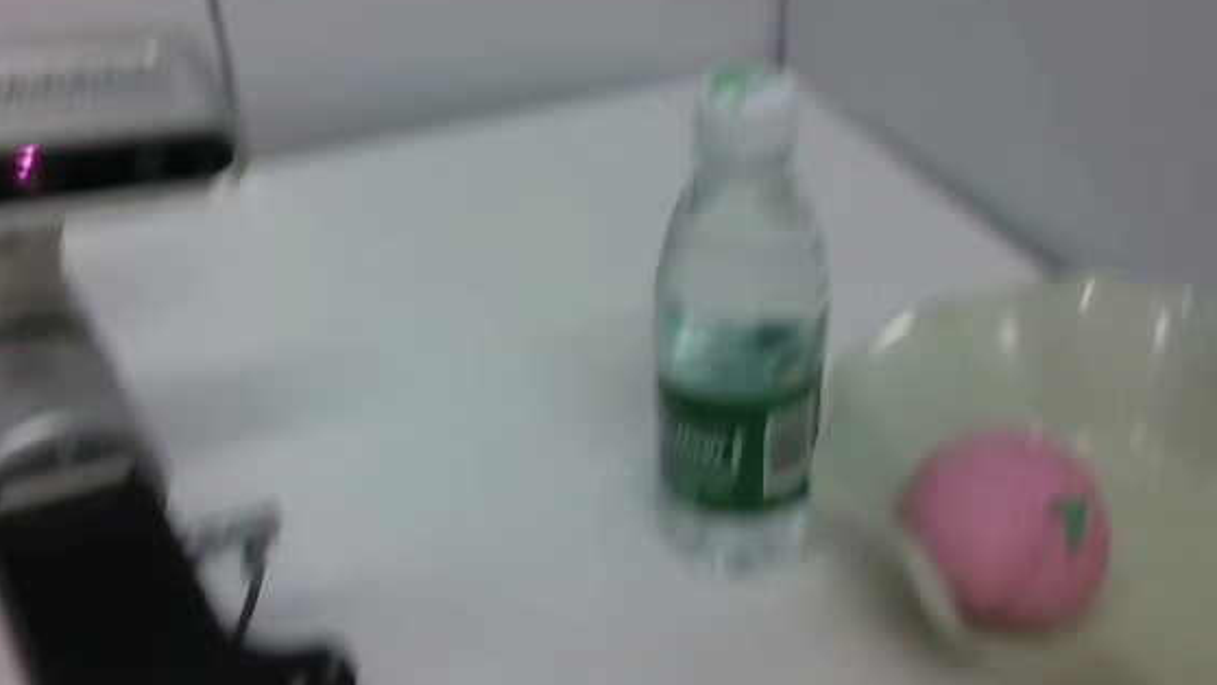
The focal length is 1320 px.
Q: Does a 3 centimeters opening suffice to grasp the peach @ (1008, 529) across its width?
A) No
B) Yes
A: A) No
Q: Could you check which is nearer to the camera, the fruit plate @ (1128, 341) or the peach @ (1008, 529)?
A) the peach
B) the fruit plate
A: A) the peach
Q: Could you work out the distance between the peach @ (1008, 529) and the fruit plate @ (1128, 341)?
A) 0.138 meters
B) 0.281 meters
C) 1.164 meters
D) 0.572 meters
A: A) 0.138 meters
